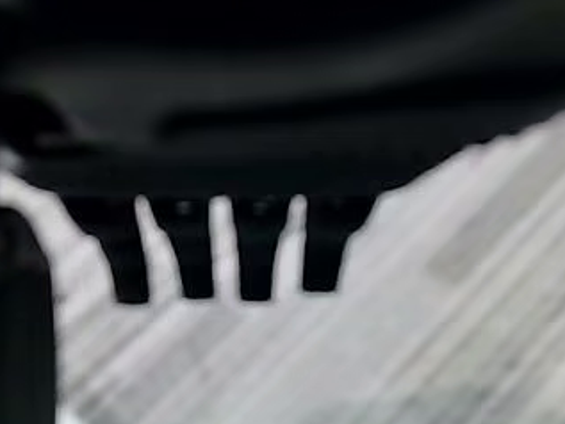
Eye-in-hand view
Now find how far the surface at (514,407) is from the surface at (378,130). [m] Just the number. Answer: 0.333
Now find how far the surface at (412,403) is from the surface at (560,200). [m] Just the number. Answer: 0.211
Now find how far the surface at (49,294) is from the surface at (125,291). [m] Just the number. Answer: 0.072
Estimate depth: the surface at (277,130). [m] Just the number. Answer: 0.065
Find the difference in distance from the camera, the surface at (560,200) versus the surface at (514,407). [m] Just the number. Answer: 0.106
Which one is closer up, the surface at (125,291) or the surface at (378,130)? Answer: surface at (378,130)
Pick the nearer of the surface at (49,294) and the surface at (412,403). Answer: surface at (49,294)
